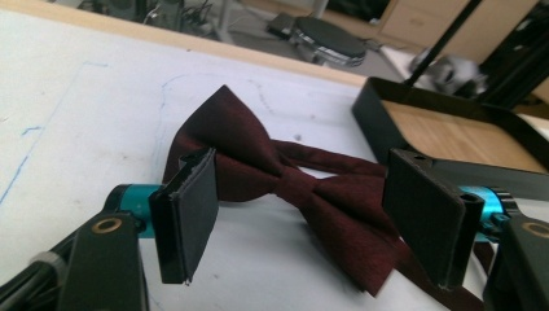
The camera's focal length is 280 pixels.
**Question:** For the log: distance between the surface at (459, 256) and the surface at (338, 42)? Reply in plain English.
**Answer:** Straight-line distance, the surface at (459, 256) to the surface at (338, 42): 110.1 cm.

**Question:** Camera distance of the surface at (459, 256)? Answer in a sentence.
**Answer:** In camera coordinates, the surface at (459, 256) has a depth of 6.6 cm.

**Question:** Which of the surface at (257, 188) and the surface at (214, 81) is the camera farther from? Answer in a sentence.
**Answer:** Measured from the camera, the farther of the surface at (257, 188) and the surface at (214, 81) is the surface at (214, 81).

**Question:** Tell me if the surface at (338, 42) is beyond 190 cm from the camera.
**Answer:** No

